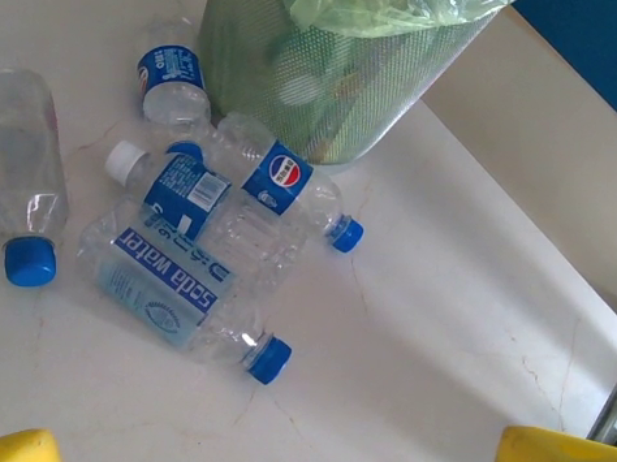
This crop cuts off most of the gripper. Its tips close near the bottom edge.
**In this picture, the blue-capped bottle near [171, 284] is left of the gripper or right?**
Confirmed: left.

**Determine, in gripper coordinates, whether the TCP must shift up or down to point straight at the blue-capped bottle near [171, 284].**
Move the gripper down.

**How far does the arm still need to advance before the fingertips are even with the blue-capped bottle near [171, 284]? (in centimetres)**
Approx. 22.2 cm.

